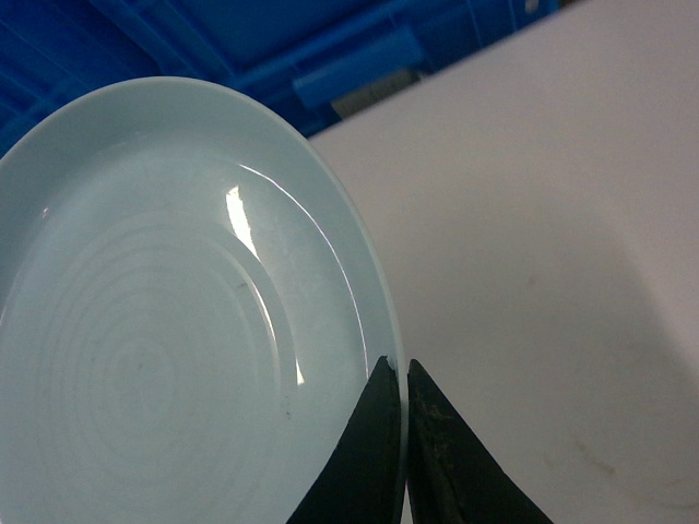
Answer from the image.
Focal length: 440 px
What's the as-the-crow-flies distance from the blue tray at (339,44) to the spot at (401,45), in centimeters? A rough figure will do. Just the number.
=> 5
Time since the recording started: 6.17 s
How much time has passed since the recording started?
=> 6.17 s
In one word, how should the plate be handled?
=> gently
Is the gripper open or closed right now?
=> closed
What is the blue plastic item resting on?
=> the white surface
